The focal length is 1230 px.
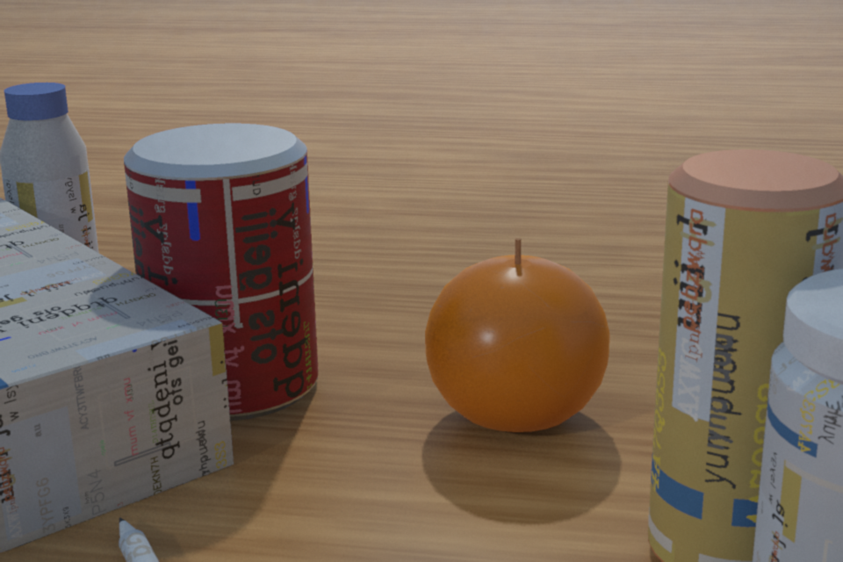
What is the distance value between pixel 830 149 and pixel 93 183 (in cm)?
52.3

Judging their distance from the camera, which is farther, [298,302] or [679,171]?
[298,302]

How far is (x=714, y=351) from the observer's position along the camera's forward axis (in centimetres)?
36.5

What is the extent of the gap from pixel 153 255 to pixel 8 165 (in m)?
0.174

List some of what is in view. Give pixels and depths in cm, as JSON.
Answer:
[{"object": "can", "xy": [233, 248], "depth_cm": 48.0}]

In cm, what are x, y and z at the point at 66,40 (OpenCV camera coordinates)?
(-39.5, -26.7, 137.0)

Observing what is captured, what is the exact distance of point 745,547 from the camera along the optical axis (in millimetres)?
384

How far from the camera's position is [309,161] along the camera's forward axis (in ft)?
2.906

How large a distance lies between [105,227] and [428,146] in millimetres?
269

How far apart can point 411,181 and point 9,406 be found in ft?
1.502

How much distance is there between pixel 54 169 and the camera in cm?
62.1

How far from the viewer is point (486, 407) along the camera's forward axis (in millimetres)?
471

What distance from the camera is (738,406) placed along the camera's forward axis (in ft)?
1.205

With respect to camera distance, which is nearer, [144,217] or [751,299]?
[751,299]

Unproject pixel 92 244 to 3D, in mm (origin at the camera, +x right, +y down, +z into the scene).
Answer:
(-174, -19, 650)

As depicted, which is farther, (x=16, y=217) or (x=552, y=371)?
(x=16, y=217)

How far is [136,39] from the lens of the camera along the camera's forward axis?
1373 millimetres

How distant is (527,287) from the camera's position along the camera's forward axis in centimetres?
46.9
